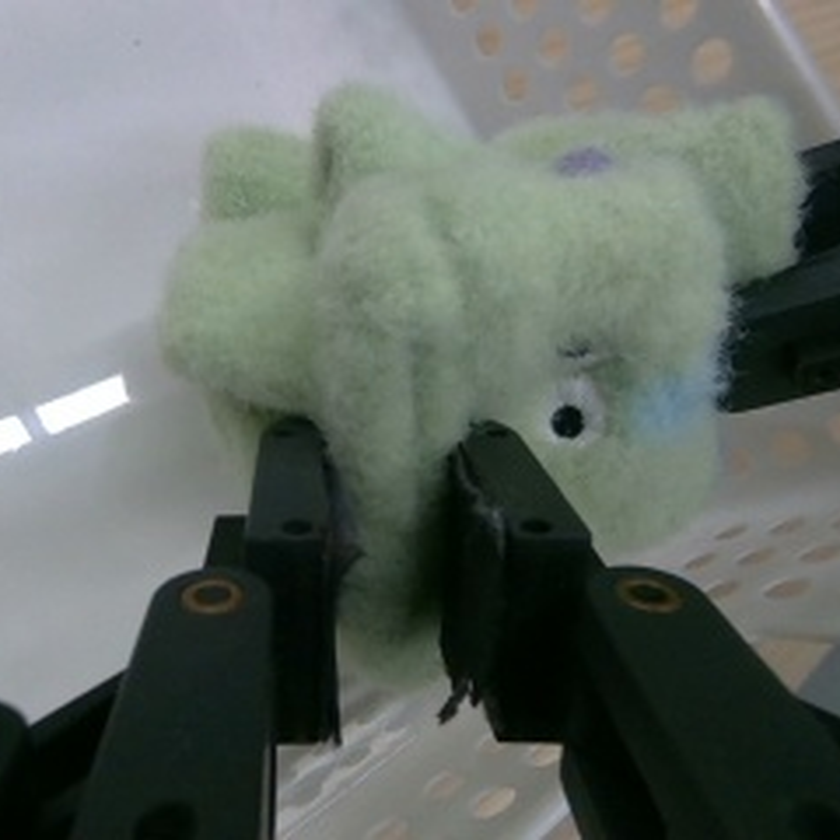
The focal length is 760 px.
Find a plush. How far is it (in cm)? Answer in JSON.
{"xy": [407, 334], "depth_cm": 8.6}
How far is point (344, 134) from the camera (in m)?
0.10
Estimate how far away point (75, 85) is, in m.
0.18
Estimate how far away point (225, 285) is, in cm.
9.8
